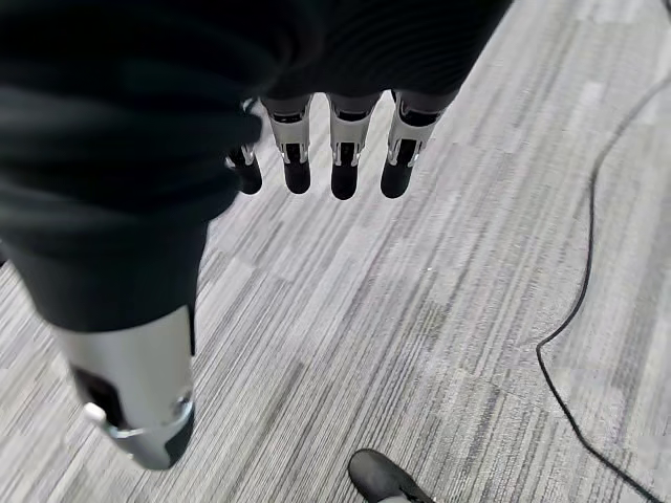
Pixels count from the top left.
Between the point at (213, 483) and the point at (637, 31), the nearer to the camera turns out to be the point at (213, 483).
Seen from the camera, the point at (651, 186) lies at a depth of 0.642 metres.
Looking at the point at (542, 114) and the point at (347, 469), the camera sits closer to the point at (347, 469).
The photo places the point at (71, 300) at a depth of 0.059 metres.
